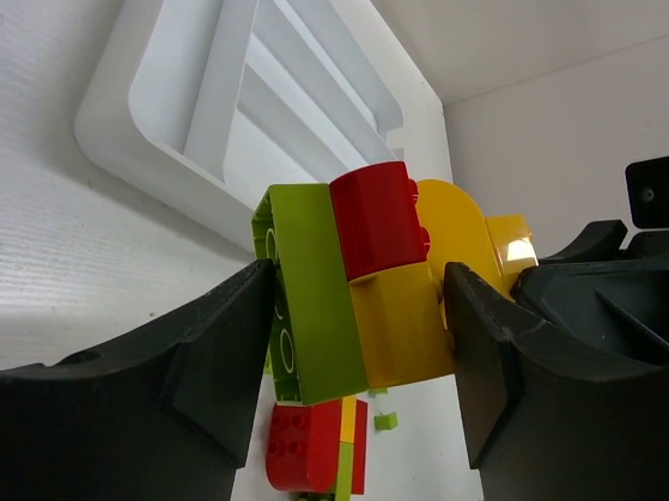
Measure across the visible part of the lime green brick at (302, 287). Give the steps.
True size: about 6.2 cm
Endpoints: (284, 186), (324, 400)
Apparent size = sqrt((324 - 284)^2 + (400 - 186)^2) = 218 px
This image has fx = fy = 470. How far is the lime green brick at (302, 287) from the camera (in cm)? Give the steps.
Depth = focal length * true size / apparent size = 470 * 6.2 / 218 = 13.4 cm
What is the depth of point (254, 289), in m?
0.121
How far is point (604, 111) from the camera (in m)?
0.836
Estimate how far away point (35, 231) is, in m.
0.202
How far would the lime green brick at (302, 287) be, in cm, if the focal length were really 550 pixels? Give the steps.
Depth = focal length * true size / apparent size = 550 * 6.2 / 218 = 15.6 cm
